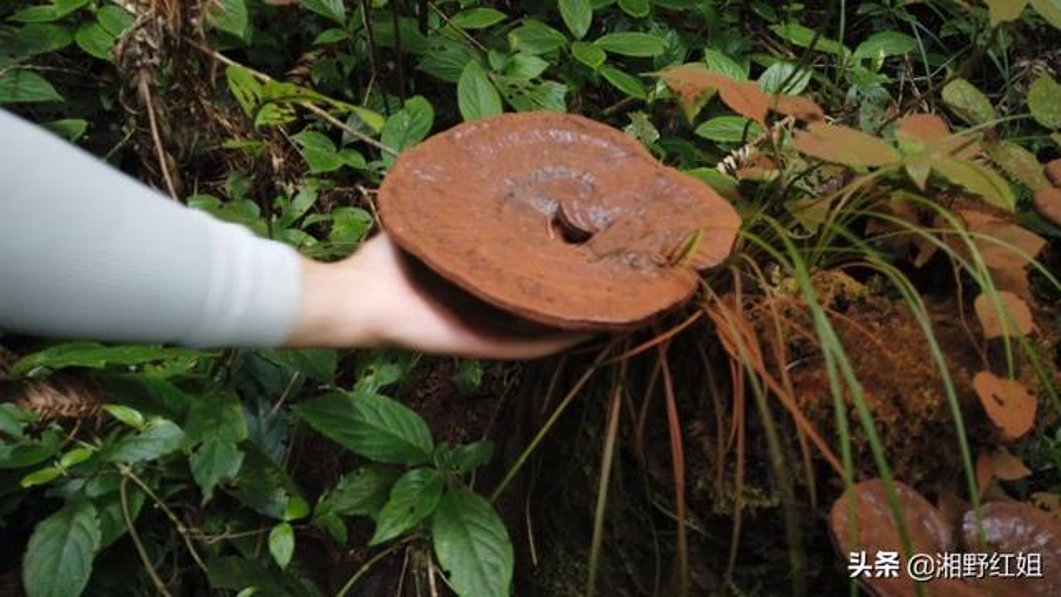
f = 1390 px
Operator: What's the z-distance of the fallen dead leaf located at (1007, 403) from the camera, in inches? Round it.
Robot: 34 inches
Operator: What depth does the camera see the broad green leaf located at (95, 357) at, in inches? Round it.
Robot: 37 inches
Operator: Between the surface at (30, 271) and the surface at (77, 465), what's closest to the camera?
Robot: the surface at (30, 271)
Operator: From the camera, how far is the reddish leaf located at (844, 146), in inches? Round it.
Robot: 34 inches
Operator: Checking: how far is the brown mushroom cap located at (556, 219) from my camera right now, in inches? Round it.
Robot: 35 inches
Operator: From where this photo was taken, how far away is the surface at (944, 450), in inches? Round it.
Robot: 35 inches
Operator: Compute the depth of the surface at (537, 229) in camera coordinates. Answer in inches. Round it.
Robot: 35 inches
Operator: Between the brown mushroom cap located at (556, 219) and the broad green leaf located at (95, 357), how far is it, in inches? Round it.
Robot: 13 inches
